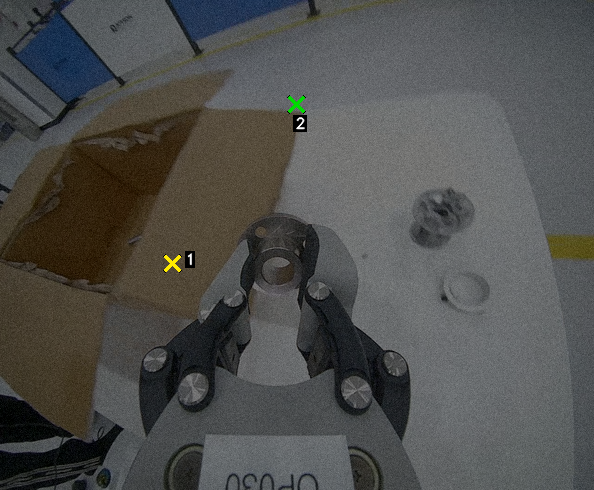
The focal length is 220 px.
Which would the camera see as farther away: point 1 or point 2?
Point 2.
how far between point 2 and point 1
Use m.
Around 1.64 meters.
